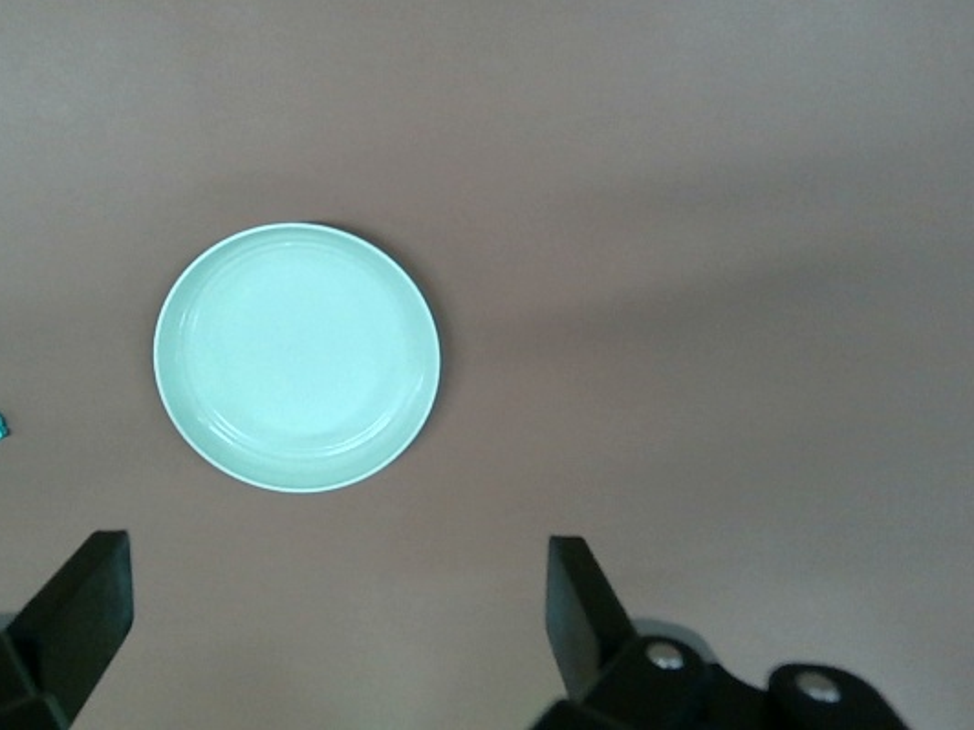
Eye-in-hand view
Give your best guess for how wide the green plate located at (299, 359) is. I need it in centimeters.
About 19.9 cm.

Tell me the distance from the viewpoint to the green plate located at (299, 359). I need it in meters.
About 0.514 m.

